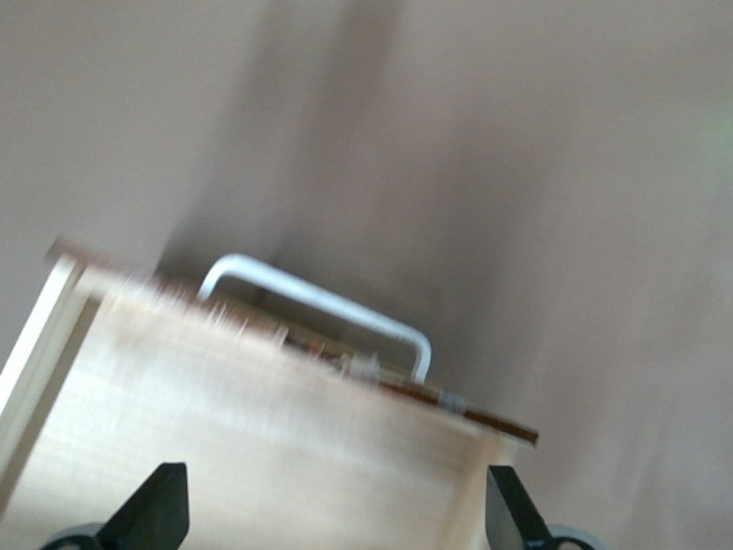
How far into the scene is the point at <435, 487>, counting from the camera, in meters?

~0.393 m

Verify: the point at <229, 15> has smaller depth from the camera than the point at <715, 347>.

yes

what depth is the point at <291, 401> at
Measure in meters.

~0.371 m

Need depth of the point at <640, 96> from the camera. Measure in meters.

~0.572 m

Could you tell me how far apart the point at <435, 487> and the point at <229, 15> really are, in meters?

~0.462 m

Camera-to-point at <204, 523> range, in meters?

~0.353 m

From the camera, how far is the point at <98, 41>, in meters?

~0.462 m

